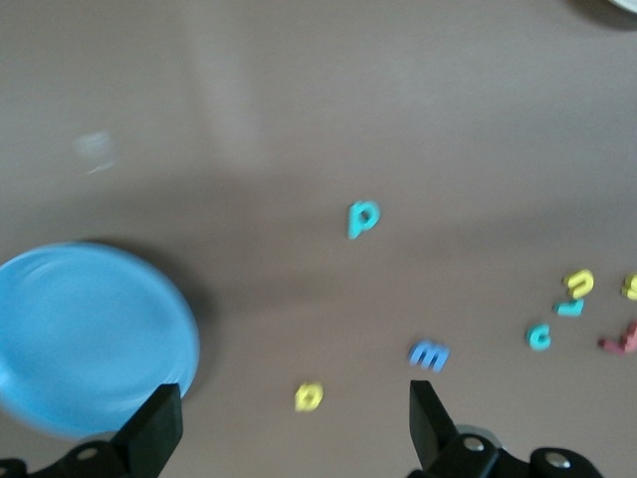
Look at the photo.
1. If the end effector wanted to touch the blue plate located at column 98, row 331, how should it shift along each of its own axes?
left by 0.208 m; down by 0.041 m; forward by 0.205 m
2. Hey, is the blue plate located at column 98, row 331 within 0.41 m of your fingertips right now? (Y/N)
Y
